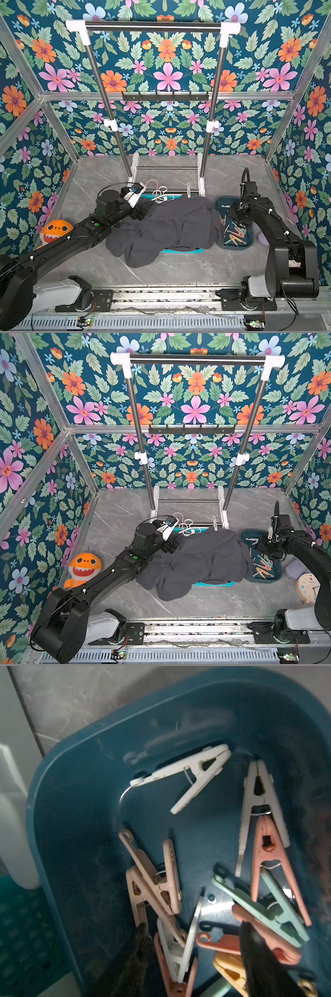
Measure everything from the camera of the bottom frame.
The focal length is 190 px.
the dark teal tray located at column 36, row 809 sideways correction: Left: 88 mm
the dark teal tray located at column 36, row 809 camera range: 106 mm
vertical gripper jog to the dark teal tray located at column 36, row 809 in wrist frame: Up: 49 mm
